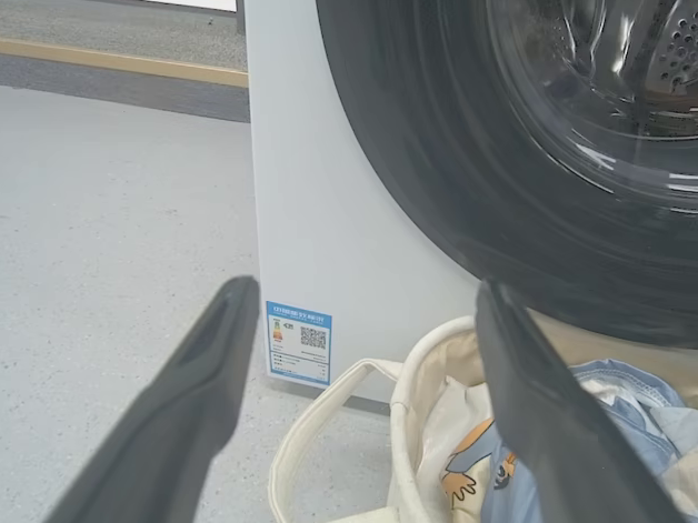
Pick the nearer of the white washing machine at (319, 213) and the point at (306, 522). the white washing machine at (319, 213)
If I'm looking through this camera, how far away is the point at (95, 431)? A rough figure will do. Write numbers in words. fifty-nine centimetres
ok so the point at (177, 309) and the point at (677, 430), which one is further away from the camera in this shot the point at (177, 309)
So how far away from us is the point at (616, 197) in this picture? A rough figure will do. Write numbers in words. thirty-six centimetres
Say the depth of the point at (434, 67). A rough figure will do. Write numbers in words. thirty-four centimetres
